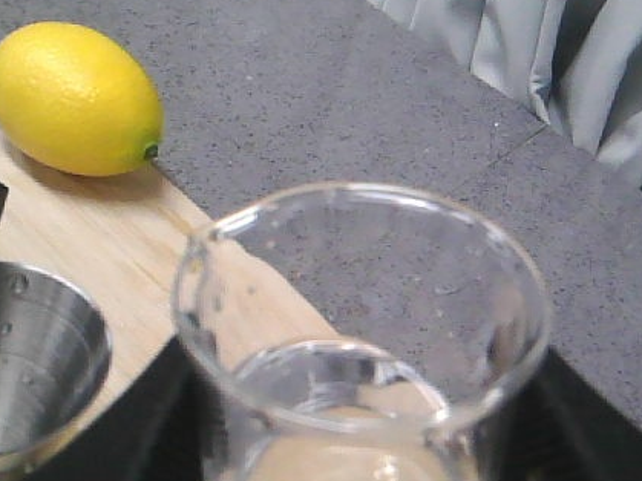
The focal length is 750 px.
Query: Seen from the camera, which is farther off, the spot at pixel (529,111) or the spot at pixel (529,380)?
[A] the spot at pixel (529,111) [B] the spot at pixel (529,380)
Result: A
Query: From the camera's point of view, is the spot at pixel (190,14) or the spot at pixel (13,118) farther away?
[A] the spot at pixel (190,14) [B] the spot at pixel (13,118)
Result: A
Query: depth of the spot at pixel (515,304)
[A] 209 millimeters [B] 102 millimeters
Result: B
Query: please estimate depth for the spot at pixel (386,467)
[A] 91 millimeters [B] 178 millimeters
Result: A
Query: What depth does the camera see the spot at pixel (62,431) at?
[A] 158 millimeters [B] 87 millimeters [C] 286 millimeters
Result: A
Query: What's the straight distance from the spot at pixel (386,467) over to the spot at pixel (62,431)?
[A] 90 millimeters [B] 417 millimeters [C] 194 millimeters [D] 897 millimeters
Result: A
